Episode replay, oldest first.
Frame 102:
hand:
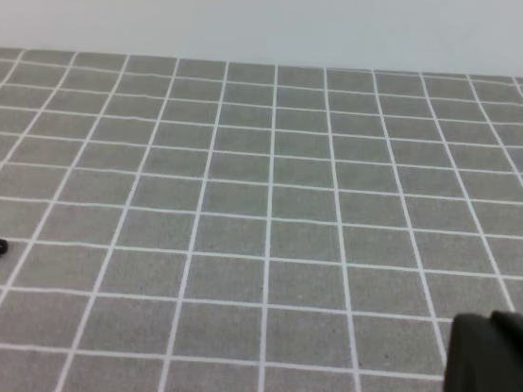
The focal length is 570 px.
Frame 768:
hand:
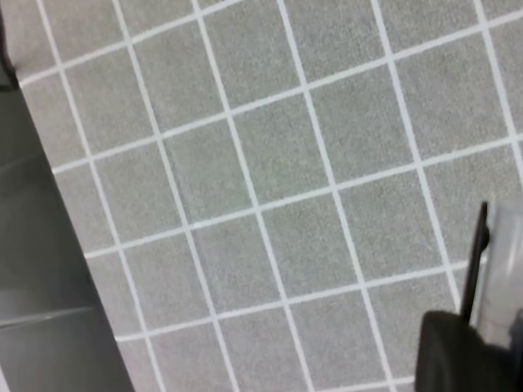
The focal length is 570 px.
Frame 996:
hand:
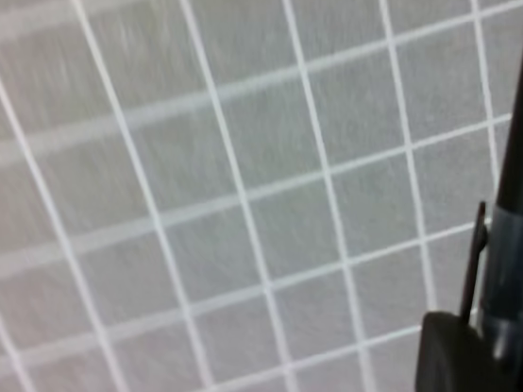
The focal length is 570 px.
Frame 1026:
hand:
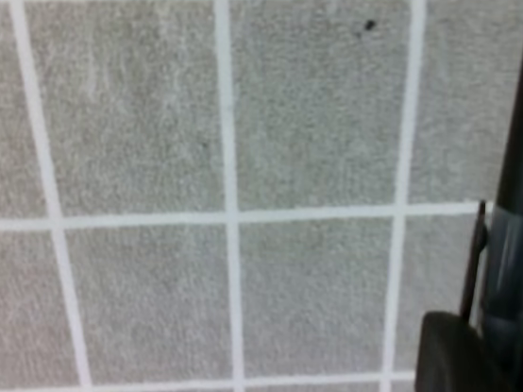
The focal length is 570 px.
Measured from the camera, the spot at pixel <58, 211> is 13 centimetres away.
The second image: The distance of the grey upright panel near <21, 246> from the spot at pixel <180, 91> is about 21 centimetres.
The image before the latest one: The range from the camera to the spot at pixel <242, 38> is 23 centimetres.
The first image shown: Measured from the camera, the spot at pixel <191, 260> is 35 centimetres away.
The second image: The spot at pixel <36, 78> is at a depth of 30 centimetres.
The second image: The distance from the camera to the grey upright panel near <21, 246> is 41 centimetres.
